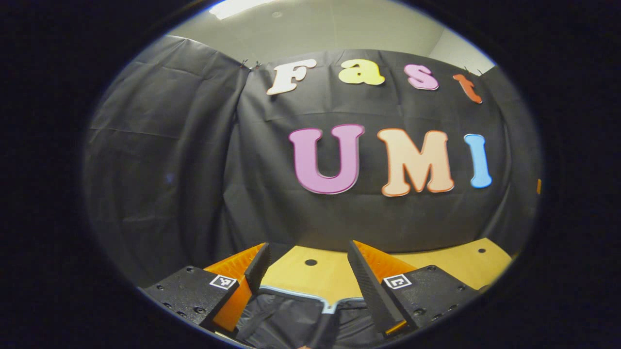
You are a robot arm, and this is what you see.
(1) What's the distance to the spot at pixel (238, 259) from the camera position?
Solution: 10.3 cm
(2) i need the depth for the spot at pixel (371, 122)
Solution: 58.4 cm
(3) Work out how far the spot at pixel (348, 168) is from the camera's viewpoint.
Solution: 60.4 cm
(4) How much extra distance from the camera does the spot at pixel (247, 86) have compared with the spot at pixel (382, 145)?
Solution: 24.3 cm
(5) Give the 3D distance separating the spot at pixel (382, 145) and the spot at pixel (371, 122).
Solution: 12.4 cm
